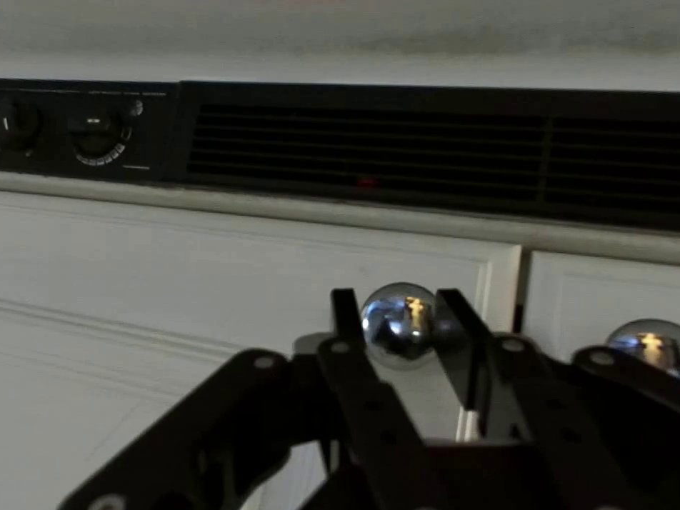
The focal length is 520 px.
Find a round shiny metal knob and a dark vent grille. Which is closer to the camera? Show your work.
Round shiny metal knob: at (653, 340), depth: about 16.8 cm
Dark vent grille: at (596, 170), depth: about 19.1 cm
Comparison: 16.8 < 19.1
Closer: round shiny metal knob
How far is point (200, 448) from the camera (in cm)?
9.2
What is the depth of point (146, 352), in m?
0.231
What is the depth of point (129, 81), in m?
0.264
